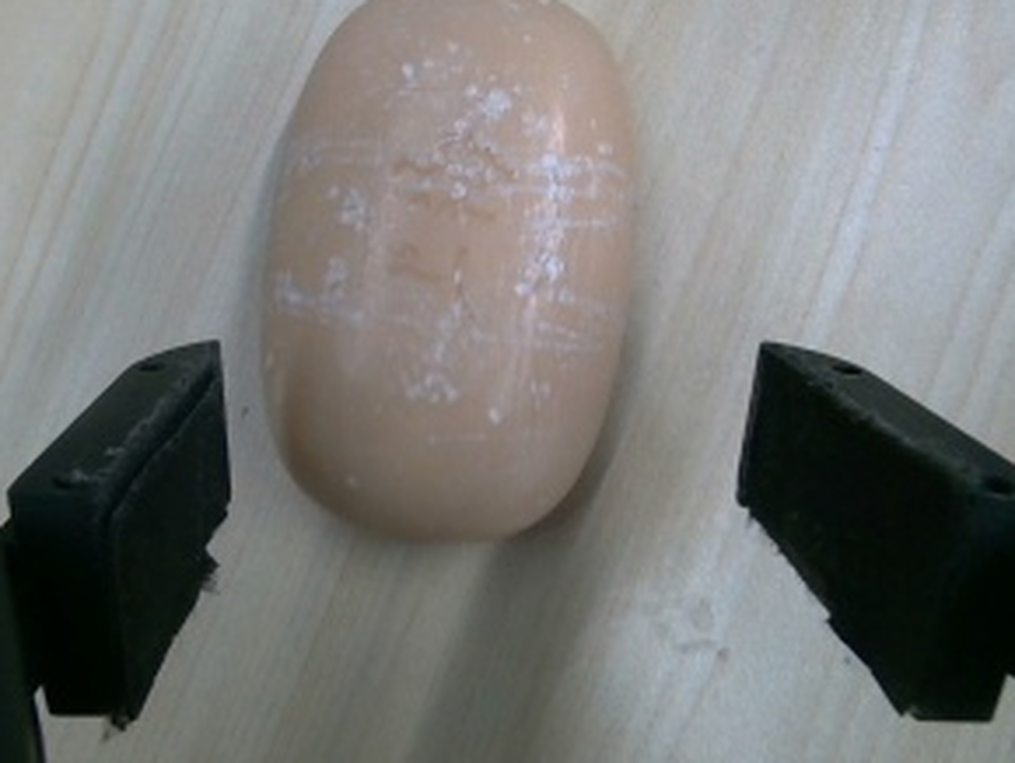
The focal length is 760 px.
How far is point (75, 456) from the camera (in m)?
0.070
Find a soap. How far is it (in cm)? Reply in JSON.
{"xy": [449, 295], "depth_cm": 11.1}
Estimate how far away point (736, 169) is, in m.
0.137
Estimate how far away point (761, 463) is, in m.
0.095
